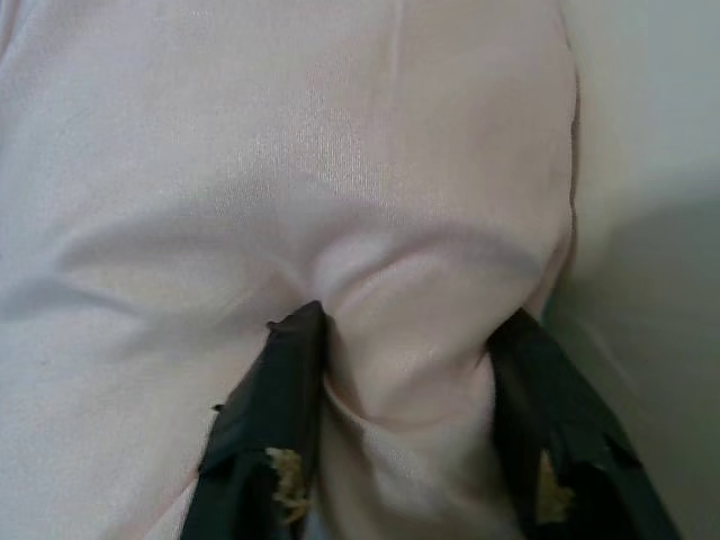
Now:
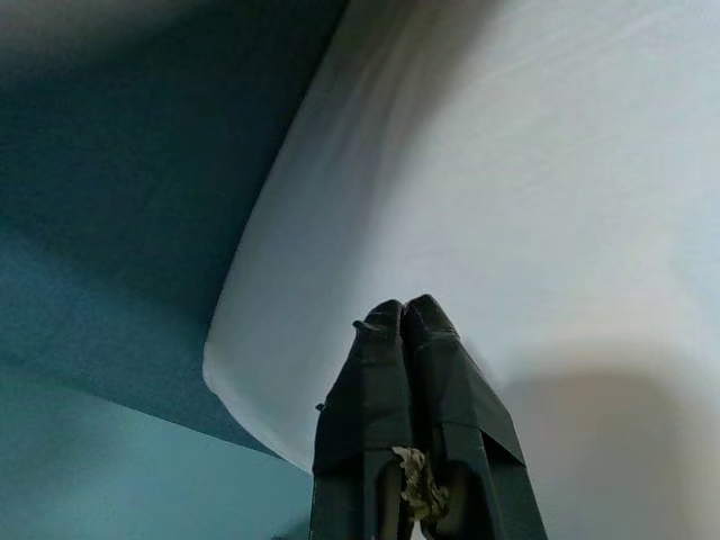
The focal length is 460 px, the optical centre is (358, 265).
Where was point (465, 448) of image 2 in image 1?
on the gripper
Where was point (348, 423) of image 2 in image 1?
on the gripper
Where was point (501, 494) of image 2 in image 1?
on the gripper
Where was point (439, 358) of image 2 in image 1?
on the gripper
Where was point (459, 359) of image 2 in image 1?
on the gripper
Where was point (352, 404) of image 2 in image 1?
on the gripper
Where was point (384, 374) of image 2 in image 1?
on the gripper
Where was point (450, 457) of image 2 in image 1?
on the gripper
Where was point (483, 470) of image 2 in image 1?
on the gripper
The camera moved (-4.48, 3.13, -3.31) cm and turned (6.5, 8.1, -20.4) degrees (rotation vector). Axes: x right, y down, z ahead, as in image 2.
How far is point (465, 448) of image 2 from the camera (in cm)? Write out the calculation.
Same point in image 1: it moves with the camera, so can't triangulate
Estimated depth ≈ 6.5 cm
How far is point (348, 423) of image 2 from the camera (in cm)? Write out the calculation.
Same point in image 1: it moves with the camera, so can't triangulate
Estimated depth ≈ 7.0 cm
